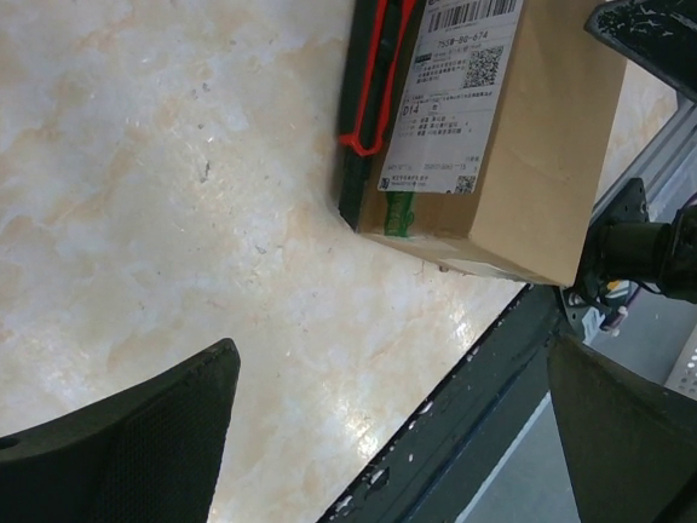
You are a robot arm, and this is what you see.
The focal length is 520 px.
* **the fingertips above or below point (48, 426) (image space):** Above.
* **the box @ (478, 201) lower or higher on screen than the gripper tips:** Higher.
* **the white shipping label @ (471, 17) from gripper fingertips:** 227 millimetres.
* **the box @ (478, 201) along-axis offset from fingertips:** 122 millimetres.
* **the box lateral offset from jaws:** 42 millimetres right.
